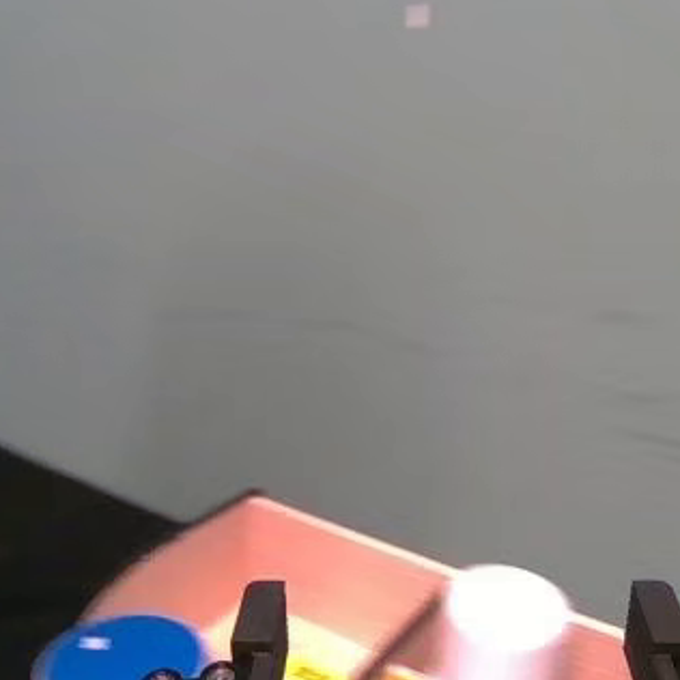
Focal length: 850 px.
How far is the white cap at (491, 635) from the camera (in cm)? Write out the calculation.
Real size ≈ 3.3 cm
Endpoints: (444, 633), (562, 640)
Size in the image = √((562 − 444)² + (640 − 633)²) = 118 px
Depth = focal length × real size ÷ size in the image = 850 × 3.3 ÷ 118 = 23.8 cm
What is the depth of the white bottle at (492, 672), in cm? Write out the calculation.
Real size ≈ 3.5 cm
Endpoints: (437, 670), (562, 675)
Size in the image = √((562 − 437)² + (675 − 670)²) = 125 px
Depth = focal length × real size ÷ size in the image = 850 × 3.5 ÷ 125 = 23.8 cm
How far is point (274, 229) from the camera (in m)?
0.531
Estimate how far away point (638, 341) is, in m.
0.430
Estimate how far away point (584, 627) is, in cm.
32.4
